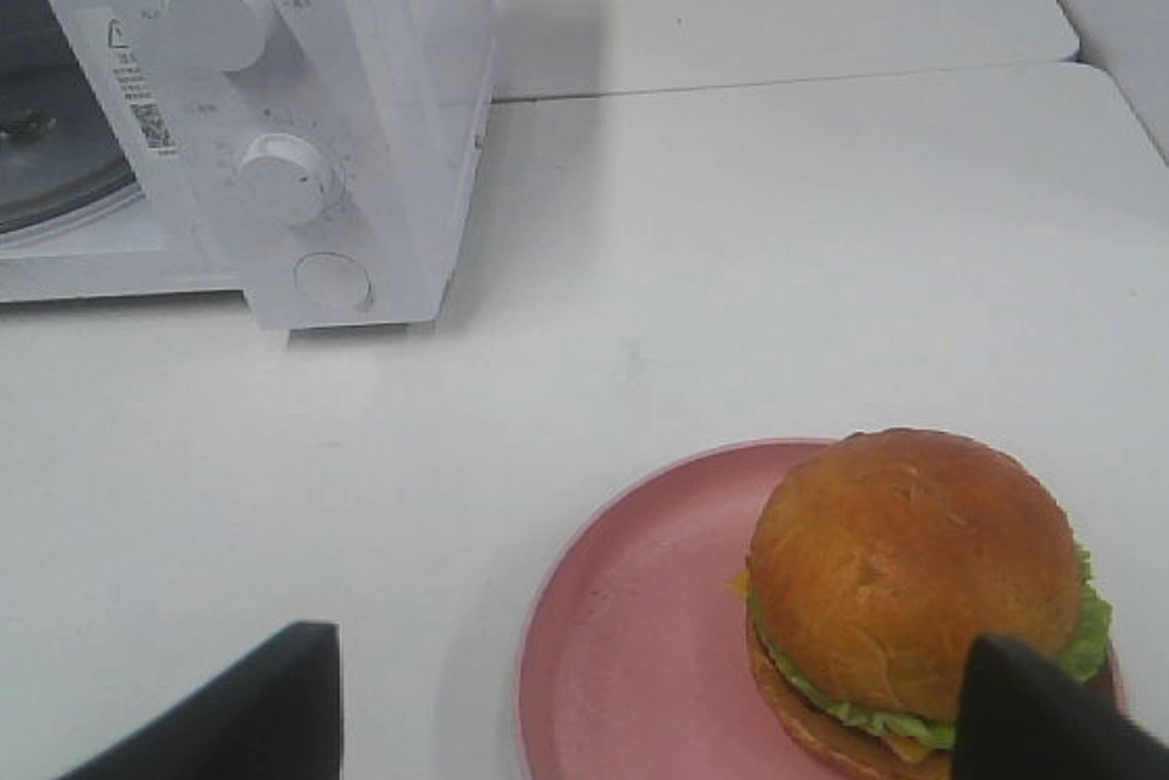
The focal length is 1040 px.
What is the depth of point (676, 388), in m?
0.505
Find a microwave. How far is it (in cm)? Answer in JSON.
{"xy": [388, 94], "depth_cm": 46.4}
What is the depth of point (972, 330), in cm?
52.0
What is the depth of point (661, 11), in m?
0.787
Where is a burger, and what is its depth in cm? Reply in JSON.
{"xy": [915, 574], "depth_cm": 30.7}
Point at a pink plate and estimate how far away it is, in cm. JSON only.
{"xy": [638, 743], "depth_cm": 37.3}
